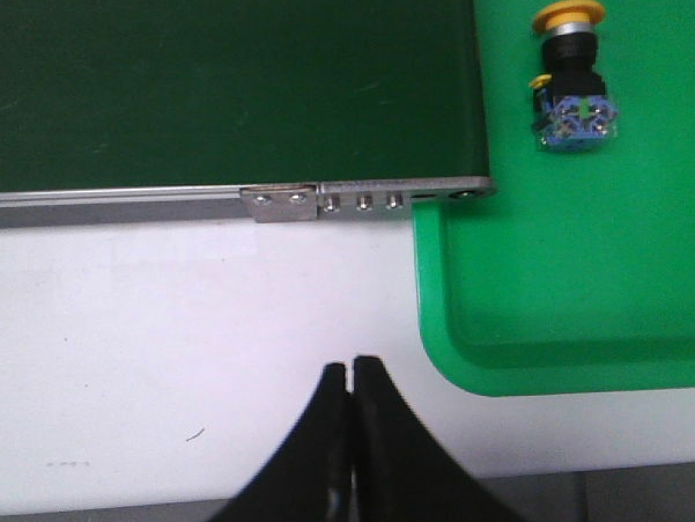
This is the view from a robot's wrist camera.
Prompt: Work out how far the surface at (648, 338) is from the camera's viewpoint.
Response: 30.5 centimeters or so.

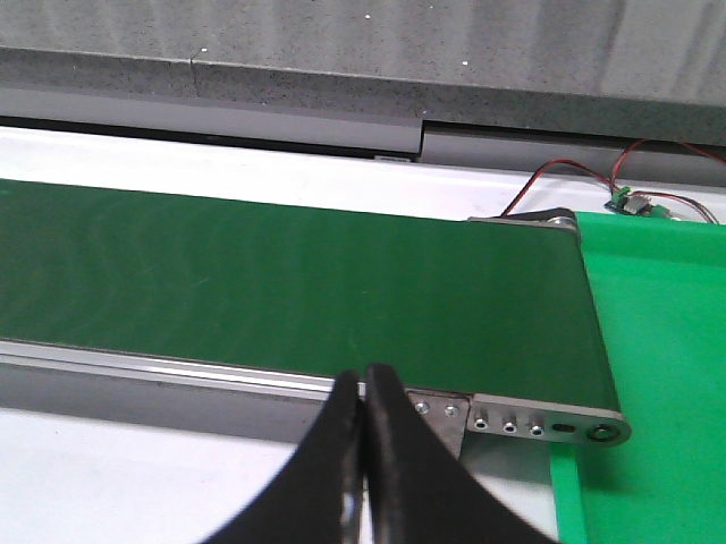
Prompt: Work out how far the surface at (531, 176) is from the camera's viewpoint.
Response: 51.9 centimeters or so.

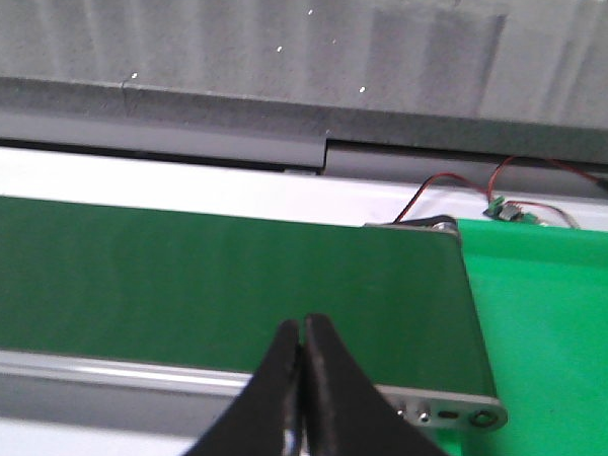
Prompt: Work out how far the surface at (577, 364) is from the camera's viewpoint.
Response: 36.5 centimeters or so.

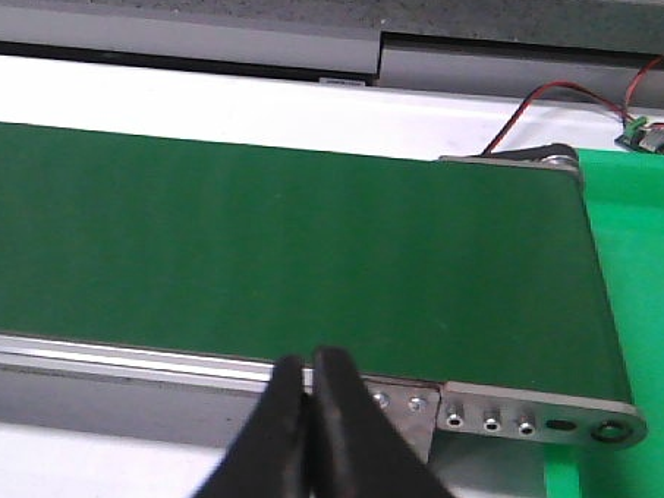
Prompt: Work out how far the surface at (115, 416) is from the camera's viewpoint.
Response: 32.8 centimeters or so.

